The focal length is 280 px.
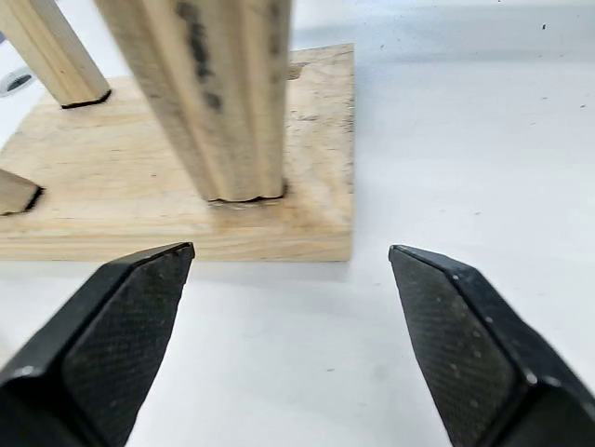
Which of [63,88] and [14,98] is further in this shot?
[14,98]

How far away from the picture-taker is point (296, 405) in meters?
0.108

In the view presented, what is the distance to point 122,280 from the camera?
6.4cm

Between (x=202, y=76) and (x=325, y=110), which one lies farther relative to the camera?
(x=325, y=110)

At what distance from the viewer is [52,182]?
158 mm

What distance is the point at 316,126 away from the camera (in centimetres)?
14.7

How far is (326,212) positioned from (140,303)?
0.076 metres

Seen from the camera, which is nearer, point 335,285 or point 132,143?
point 335,285

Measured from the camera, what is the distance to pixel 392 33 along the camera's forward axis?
9.02 inches

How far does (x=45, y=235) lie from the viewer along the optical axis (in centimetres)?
13.8

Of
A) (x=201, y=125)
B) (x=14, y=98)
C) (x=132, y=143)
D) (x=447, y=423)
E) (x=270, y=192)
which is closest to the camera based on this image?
(x=447, y=423)

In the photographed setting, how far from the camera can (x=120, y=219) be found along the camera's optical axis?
0.135 metres

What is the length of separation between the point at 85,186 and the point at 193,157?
88 mm

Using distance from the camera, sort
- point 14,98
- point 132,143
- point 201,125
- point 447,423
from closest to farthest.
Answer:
point 447,423, point 201,125, point 132,143, point 14,98

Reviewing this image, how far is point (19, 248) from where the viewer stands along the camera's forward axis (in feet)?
0.495

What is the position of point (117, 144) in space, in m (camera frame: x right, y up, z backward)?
(-0.107, 0.055, -0.168)

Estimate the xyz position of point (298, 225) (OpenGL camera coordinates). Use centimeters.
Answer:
(0.1, 0.5, -11.9)

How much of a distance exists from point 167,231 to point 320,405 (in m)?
0.097

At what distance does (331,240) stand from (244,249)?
0.042 m

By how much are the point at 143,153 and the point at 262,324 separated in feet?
0.386

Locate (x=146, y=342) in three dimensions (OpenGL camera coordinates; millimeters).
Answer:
(-37, -26, -70)

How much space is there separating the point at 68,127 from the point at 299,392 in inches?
8.62

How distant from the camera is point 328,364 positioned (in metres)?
0.113
